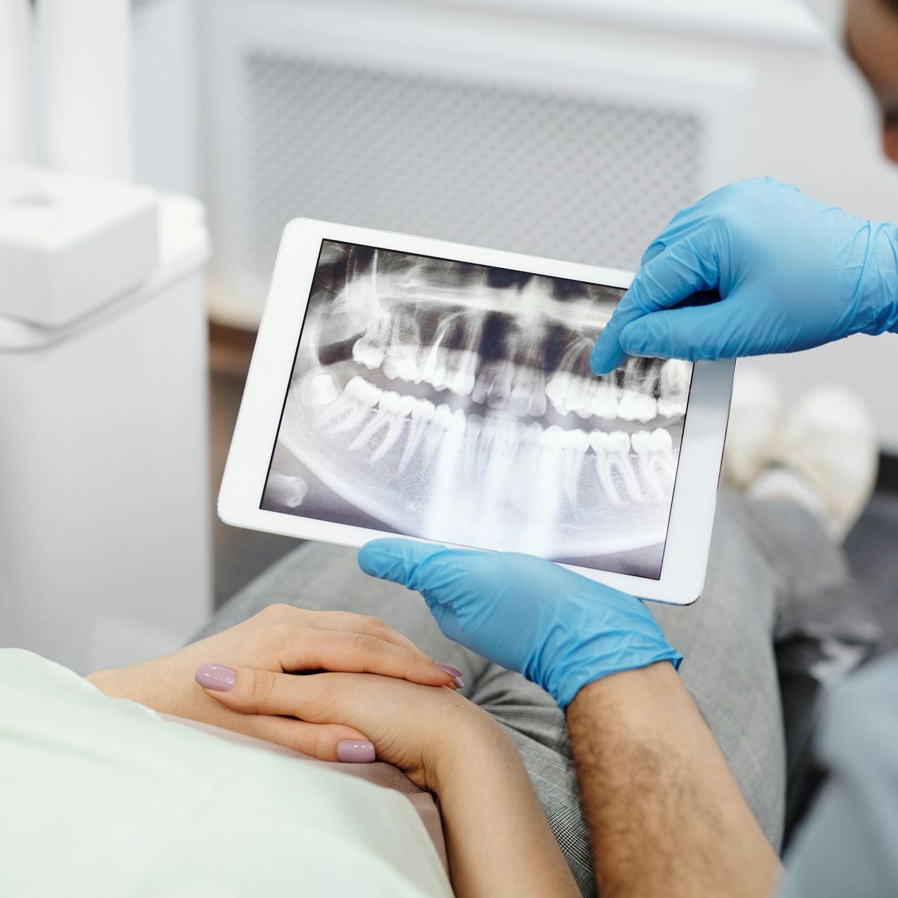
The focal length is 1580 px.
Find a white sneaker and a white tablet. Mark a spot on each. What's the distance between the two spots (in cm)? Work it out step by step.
White sneaker: pixel (823, 459), depth: about 136.1 cm
White tablet: pixel (473, 413), depth: about 81.8 cm
Gap in the image plane: about 31.1 cm
Depth gap = 136.1 - 81.8 = 54.3 cm
Distance = sqrt(gap in the image plane^2 + depth gap^2) = sqrt(31.1^2 + 54.3^2) = 62.6 cm
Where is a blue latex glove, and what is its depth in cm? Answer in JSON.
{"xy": [525, 612], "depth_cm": 78.9}
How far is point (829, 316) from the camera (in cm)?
83.4
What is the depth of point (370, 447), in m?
0.814
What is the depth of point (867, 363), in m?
1.465
